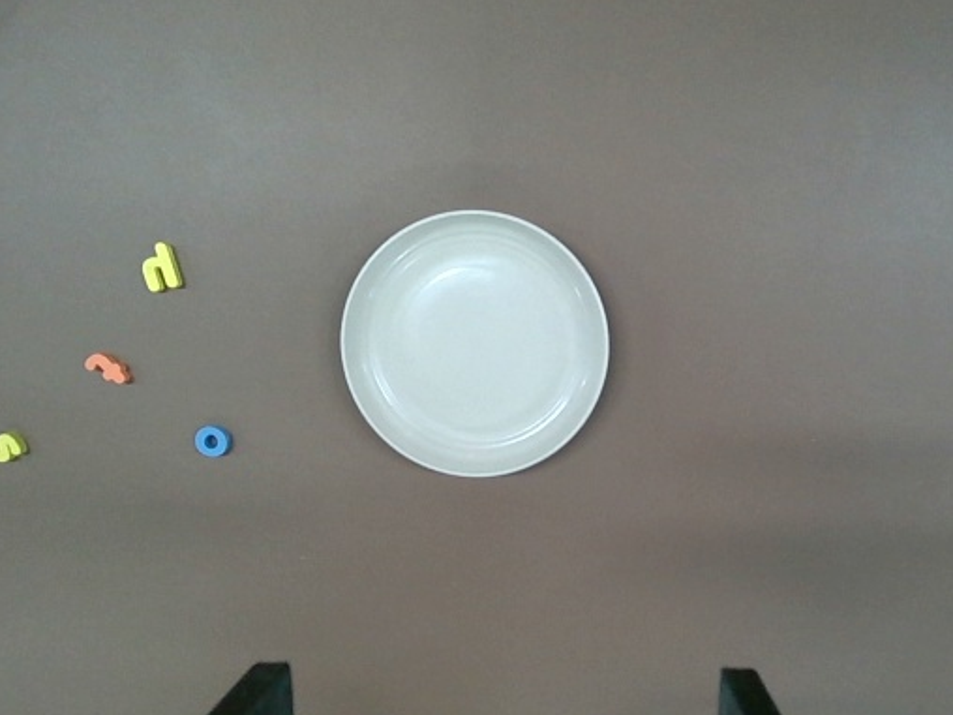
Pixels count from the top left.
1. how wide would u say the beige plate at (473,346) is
20.1 centimetres
